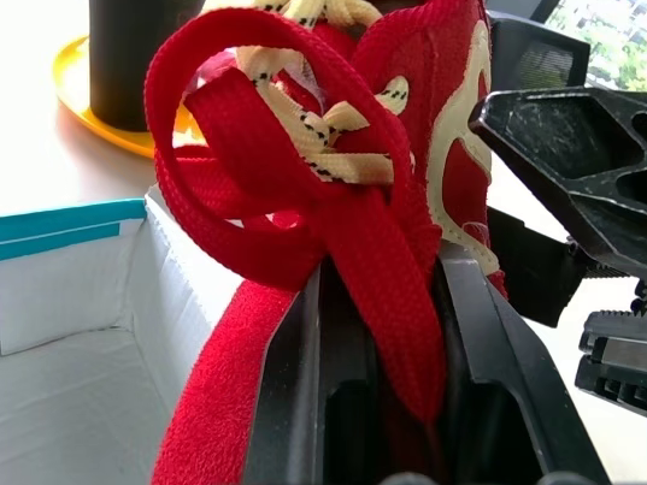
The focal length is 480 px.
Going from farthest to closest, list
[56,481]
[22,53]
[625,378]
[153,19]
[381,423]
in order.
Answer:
[22,53]
[153,19]
[56,481]
[625,378]
[381,423]

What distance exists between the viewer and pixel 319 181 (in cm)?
6.9

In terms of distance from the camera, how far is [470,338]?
6.1 centimetres

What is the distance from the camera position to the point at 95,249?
0.727 ft

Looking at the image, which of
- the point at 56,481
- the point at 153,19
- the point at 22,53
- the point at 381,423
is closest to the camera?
the point at 381,423

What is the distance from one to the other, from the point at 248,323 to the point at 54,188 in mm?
292

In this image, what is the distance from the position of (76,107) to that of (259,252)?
352mm

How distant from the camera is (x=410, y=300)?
0.06 m

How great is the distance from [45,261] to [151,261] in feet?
0.14

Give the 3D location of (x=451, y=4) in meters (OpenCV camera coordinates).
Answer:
(0.023, -0.042, 0.082)

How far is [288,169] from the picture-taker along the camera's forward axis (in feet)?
0.22

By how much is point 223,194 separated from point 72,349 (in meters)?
0.21

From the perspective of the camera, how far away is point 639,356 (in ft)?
0.37

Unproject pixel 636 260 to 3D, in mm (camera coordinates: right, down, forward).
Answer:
(49, 3, 71)

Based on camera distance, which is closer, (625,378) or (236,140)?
(236,140)

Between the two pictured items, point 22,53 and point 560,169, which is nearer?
point 560,169

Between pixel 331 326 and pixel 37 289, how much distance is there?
0.20 meters

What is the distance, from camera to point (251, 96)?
0.07 metres

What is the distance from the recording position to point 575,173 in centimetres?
7.2

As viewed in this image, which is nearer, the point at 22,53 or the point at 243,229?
the point at 243,229

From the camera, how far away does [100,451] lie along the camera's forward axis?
0.23 metres

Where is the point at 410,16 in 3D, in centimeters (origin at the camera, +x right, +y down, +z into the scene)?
(1.4, -3.7, 7.6)
